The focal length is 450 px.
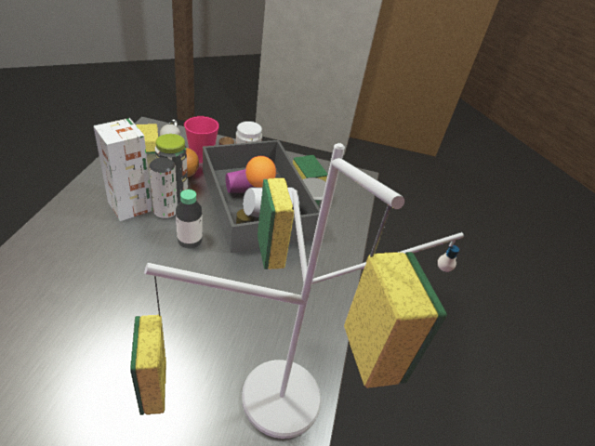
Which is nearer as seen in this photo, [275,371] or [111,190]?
[275,371]

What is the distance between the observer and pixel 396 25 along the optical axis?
2.44 metres

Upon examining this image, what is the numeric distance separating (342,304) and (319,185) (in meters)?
0.34

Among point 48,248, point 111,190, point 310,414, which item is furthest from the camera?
point 111,190

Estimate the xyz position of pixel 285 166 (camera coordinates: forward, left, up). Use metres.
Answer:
(1.119, 0.030, 0.141)

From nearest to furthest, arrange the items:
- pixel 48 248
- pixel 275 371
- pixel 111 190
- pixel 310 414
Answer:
1. pixel 310 414
2. pixel 275 371
3. pixel 48 248
4. pixel 111 190

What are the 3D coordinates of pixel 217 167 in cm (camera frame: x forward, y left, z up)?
(114.1, 20.8, 14.3)

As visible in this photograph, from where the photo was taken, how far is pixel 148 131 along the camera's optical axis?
1175 millimetres

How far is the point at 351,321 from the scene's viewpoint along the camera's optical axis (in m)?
0.39

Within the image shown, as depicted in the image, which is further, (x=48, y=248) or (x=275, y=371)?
(x=48, y=248)

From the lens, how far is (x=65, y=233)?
0.91 metres

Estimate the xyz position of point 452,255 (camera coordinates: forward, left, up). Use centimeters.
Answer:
(53.1, -17.9, -3.7)

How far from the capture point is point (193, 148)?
1133 millimetres

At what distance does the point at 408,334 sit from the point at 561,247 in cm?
239.2

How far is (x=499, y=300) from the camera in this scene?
2.02 metres

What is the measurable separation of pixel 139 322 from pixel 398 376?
11.79 inches

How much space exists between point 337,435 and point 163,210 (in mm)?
971

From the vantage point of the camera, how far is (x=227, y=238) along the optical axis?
37.47 inches

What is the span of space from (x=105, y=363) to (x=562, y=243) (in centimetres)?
236.3

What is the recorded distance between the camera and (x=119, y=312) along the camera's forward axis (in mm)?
790

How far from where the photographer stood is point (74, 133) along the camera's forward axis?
254.5 centimetres

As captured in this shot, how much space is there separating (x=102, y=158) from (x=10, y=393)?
0.47 meters
